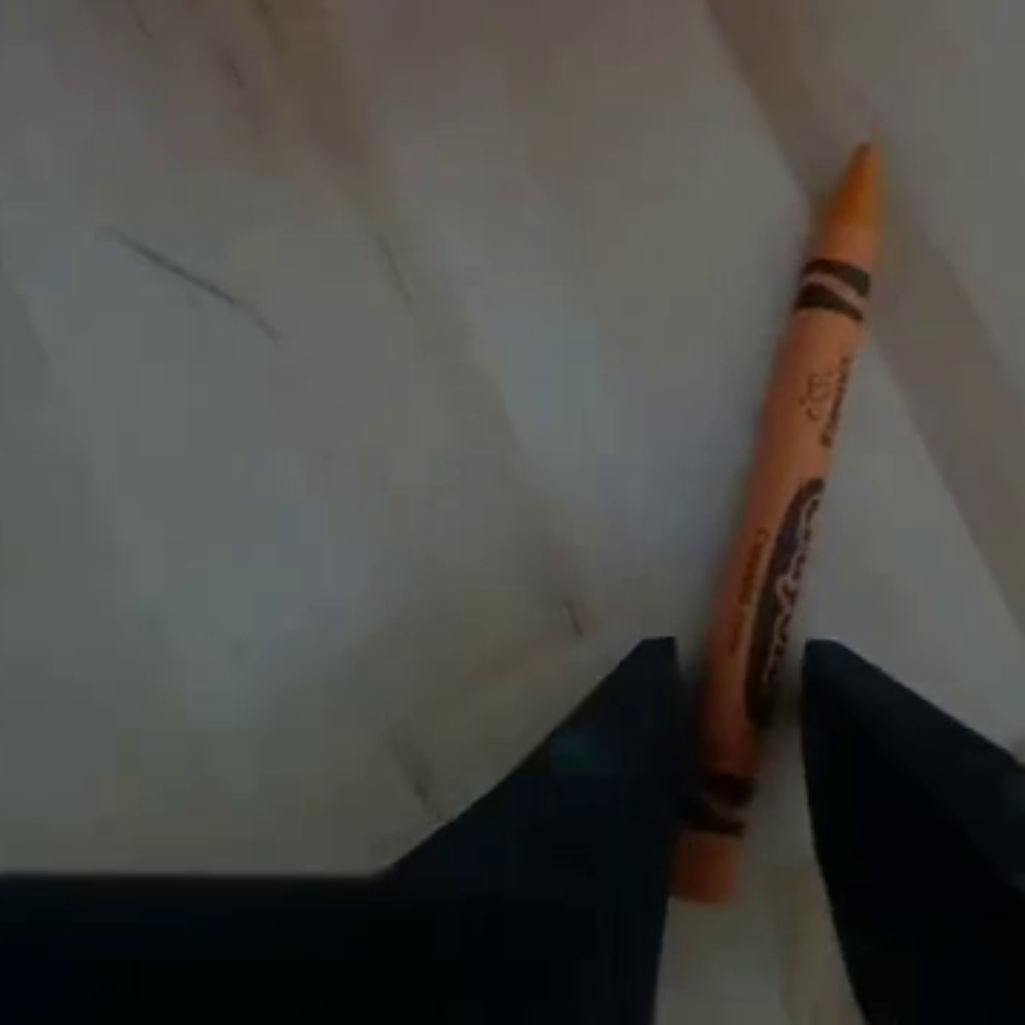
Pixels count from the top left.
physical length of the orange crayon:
8.9 cm
